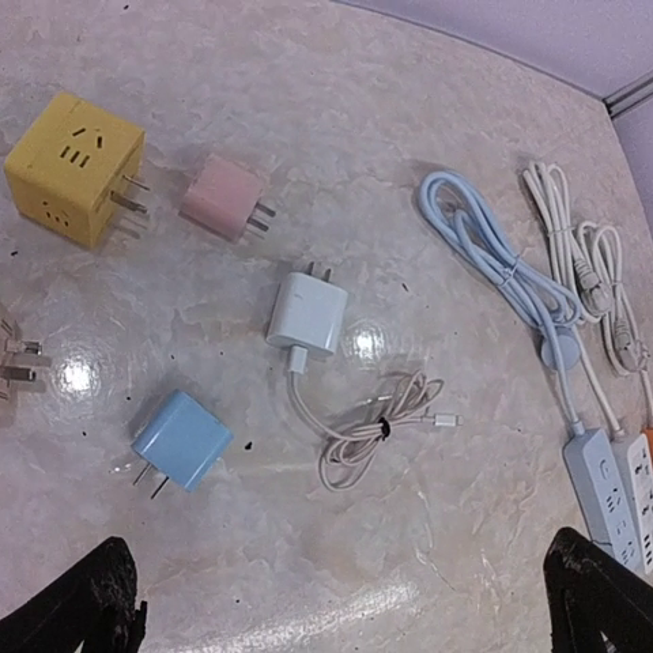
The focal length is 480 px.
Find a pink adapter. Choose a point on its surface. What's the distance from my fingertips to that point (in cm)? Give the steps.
Where the fingertips would meet: pixel (339, 564), depth ≈ 9.4 cm
Pink adapter: pixel (221, 200), depth ≈ 28.1 cm
Forward = object depth - fingertip depth = 28.1 - 9.4 = 18.7 cm
Right of the fingertips ≈ -7.0 cm
Down from the fingertips ≈ -12.8 cm
Total distance = √(forward² + right² + down²) = √(18.7² + (-7.0)² + (-12.8)²) = 23.7 cm
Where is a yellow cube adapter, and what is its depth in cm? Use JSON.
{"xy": [74, 163], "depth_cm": 21.4}
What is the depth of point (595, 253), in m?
0.46
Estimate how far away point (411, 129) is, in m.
0.40
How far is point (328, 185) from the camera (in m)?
0.35
